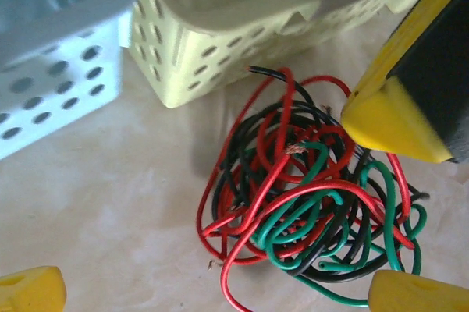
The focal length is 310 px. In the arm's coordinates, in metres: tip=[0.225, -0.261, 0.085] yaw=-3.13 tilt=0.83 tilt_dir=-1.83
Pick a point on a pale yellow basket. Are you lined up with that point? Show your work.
Pale yellow basket: at (197, 33)
Where the gripper would land, going straight down: (178, 282)
Offset right in the picture ≈ -0.009 m (measured in the arm's xy plane; from this camera angle, the point appears right of the landing spot)
Offset up in the picture ≈ 0.090 m
Picture right, in the arm's axes = (cos(yaw), sin(yaw)) = (cos(-3.13), sin(-3.13)) = (-1.000, -0.012)
Picture up, in the arm's axes = (-sin(yaw), cos(yaw)) = (0.012, -1.000)
Move = offset right * picture right + offset up * picture up = -0.009 * (-1.000, -0.012) + 0.090 * (0.012, -1.000) = (0.010, -0.090) m
Target = tip + move = (0.225, -0.261) + (0.010, -0.090) = (0.235, -0.351) m
Length of the move = sqrt(0.010^2 + (-0.090)^2) = 0.091 m
Lined up (within 0.02 m)? 0.091 >= 0.02, so no
